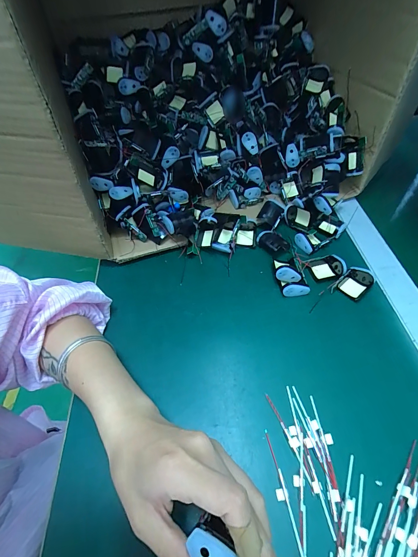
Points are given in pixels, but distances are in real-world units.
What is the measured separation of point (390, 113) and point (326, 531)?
0.508 m

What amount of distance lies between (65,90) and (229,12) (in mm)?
286

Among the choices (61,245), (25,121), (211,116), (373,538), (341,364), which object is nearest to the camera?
(373,538)

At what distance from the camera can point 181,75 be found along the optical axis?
1.587 feet

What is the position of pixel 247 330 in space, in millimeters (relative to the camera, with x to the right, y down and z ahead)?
(49, 66, 369)

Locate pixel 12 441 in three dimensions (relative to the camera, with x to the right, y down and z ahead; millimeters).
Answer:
(-244, 203, 358)

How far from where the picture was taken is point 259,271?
1.389 feet

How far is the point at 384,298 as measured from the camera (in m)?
0.378

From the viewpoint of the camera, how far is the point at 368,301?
37.7 cm

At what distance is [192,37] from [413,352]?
557mm

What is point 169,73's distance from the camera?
0.471 metres

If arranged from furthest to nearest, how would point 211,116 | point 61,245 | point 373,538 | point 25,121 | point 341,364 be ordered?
point 211,116 → point 61,245 → point 341,364 → point 25,121 → point 373,538

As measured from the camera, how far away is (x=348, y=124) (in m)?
0.483

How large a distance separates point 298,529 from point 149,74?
626 mm

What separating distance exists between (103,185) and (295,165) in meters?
0.309

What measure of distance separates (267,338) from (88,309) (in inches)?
8.71

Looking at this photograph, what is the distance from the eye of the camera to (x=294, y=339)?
35.4 centimetres

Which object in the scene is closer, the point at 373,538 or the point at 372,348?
the point at 373,538

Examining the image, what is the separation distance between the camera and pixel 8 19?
225mm

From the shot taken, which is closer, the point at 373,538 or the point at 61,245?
the point at 373,538

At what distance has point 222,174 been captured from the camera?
0.473 m

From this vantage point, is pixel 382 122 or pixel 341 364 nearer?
pixel 341 364

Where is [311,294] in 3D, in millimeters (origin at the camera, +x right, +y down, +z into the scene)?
(138, 21, 390)
